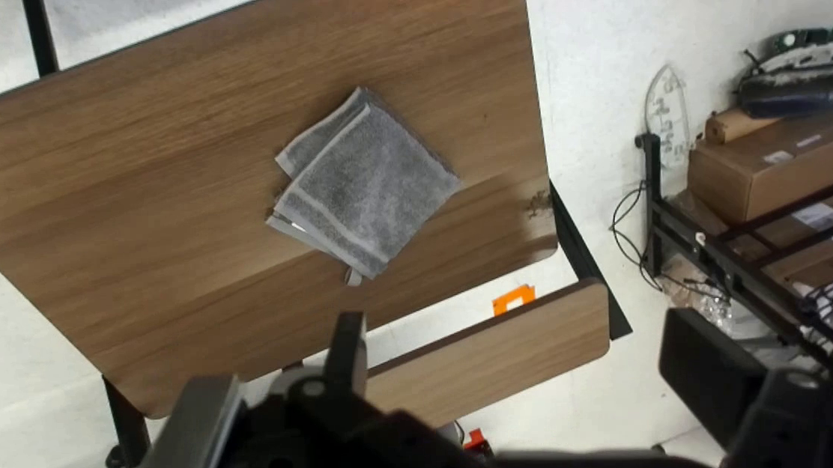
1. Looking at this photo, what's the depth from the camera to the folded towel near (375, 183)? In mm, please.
That's 640 mm.
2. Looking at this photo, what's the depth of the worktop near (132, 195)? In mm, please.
That's 581 mm.
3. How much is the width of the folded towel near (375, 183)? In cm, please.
It's about 18.7 cm across.
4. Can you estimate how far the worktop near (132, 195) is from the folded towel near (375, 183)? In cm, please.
Close to 25.9 cm.
